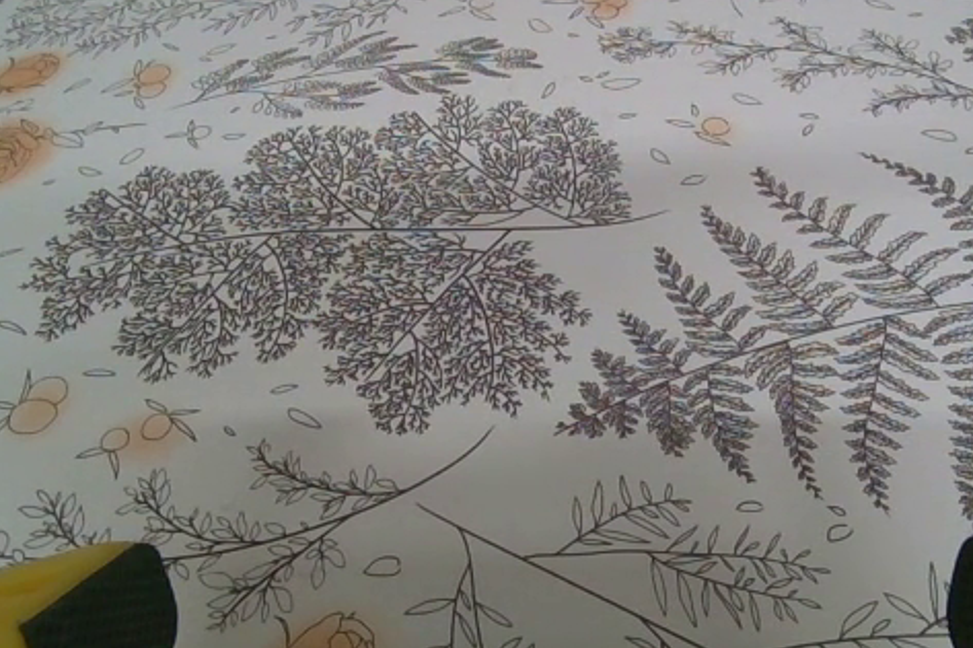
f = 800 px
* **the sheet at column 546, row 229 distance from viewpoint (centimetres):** 20.4
